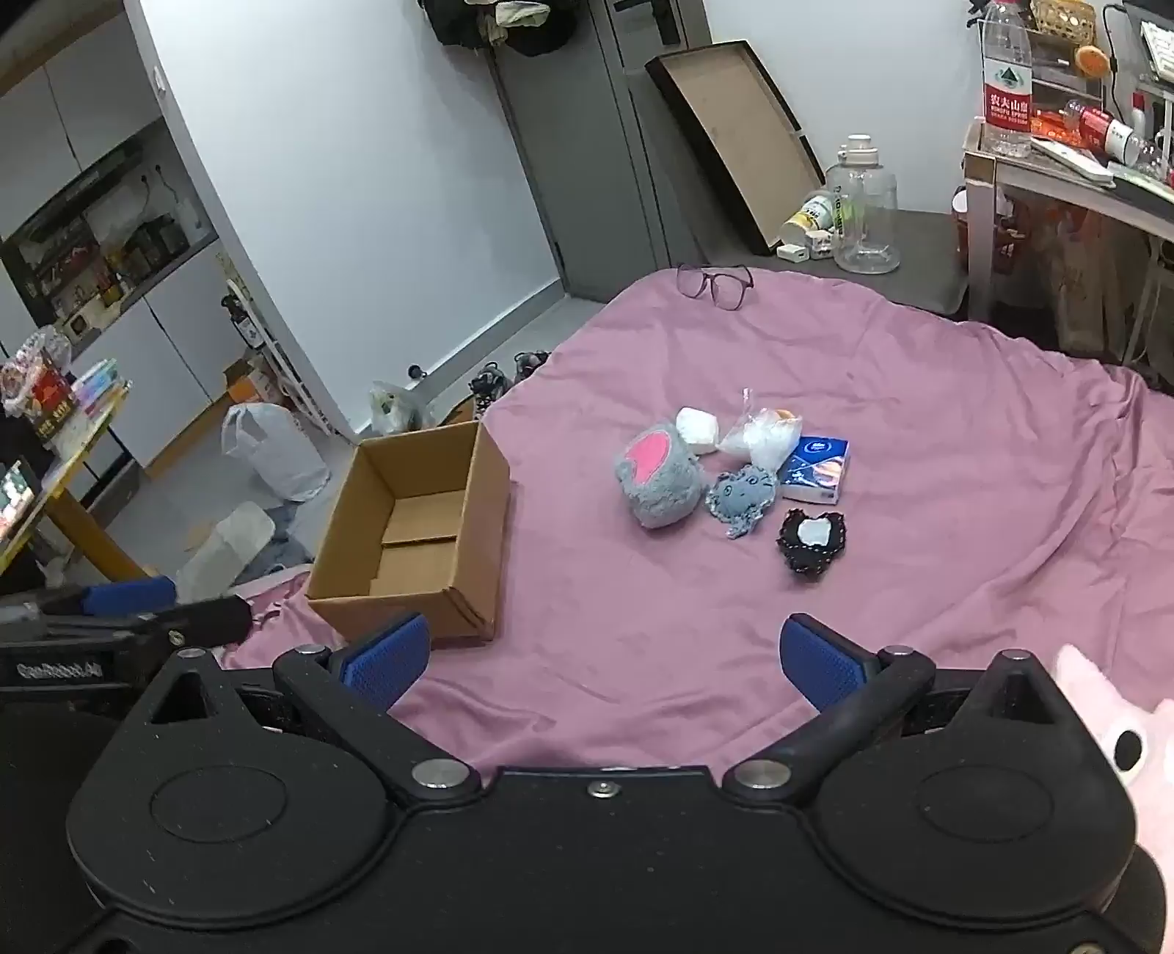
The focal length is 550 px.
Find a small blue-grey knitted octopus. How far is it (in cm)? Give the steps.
Pixel: (745, 496)
Edges: (720, 521), (764, 471)
Size in pixels = sqrt((764 - 720)^2 + (521 - 471)^2) = 67 px
Real size ≈ 6.1 cm
Depth = focal length * real size / size in pixels = 550 * 6.1 / 67 = 50.1 cm
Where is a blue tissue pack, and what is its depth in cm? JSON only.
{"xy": [815, 470], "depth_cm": 47.2}
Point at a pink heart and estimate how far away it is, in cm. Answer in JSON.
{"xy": [657, 474], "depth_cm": 47.2}
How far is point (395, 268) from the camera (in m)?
1.438
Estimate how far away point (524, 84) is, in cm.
133.8
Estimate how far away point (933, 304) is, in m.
0.684
